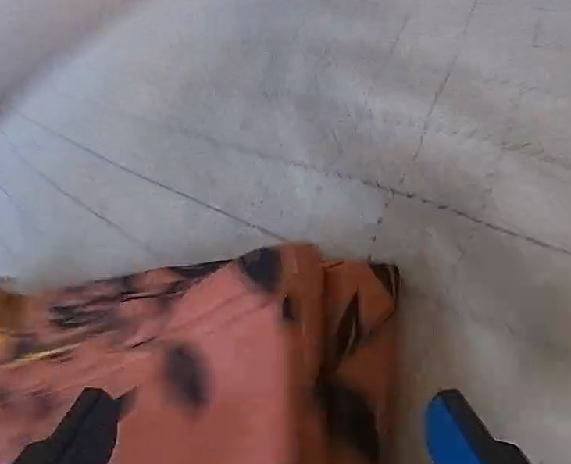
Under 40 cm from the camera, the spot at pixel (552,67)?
Yes.

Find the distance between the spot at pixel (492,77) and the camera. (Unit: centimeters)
Approx. 19.5 cm.

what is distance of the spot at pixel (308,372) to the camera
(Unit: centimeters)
Approx. 13.5 cm.

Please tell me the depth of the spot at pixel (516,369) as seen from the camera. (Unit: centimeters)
Approx. 13.6 cm.

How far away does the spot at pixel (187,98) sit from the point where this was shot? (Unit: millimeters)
Approx. 306 mm.

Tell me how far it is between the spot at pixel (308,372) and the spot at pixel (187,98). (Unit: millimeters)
Approx. 226 mm.

